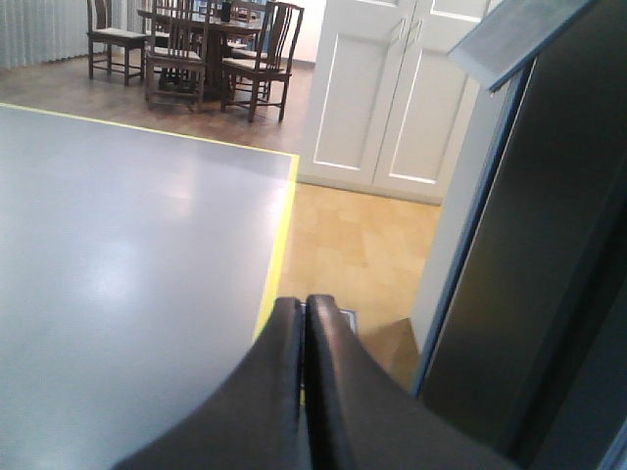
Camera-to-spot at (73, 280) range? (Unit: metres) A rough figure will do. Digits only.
1.7

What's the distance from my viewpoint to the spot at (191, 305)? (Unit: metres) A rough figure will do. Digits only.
1.7

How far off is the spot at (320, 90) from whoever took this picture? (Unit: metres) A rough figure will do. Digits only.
2.8

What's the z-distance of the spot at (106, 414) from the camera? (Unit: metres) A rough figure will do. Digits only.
1.2

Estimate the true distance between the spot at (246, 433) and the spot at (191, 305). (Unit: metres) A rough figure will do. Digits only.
1.7

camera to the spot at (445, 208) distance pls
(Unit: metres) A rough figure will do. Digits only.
1.7

